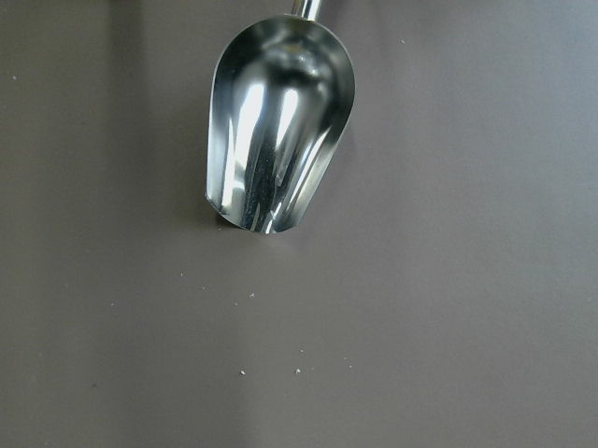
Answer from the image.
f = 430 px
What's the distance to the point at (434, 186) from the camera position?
approximately 33 cm
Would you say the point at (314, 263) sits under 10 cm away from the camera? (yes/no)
no
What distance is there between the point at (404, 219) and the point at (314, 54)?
approximately 14 cm
